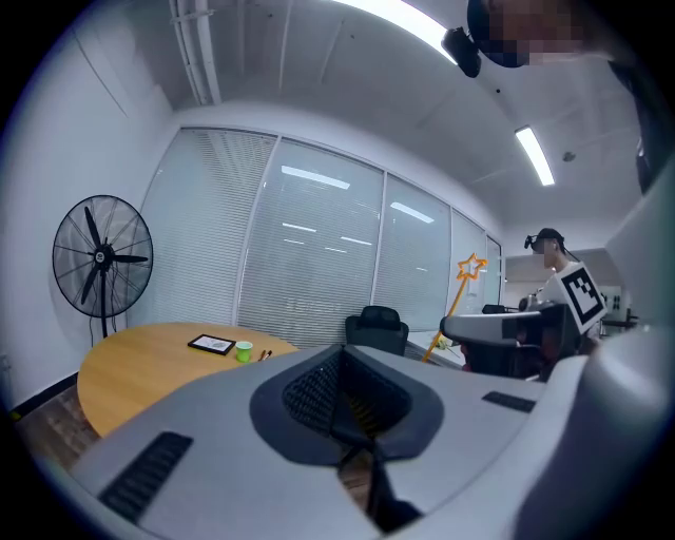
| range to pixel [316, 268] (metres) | 1.253 |
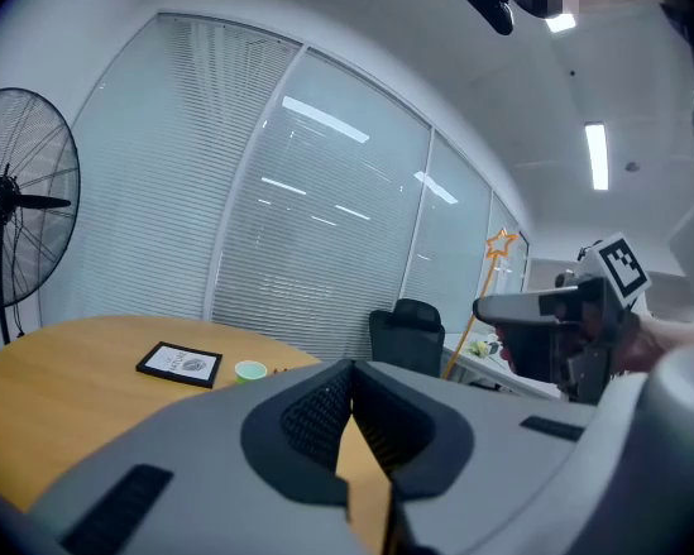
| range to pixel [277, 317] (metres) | 0.936 |
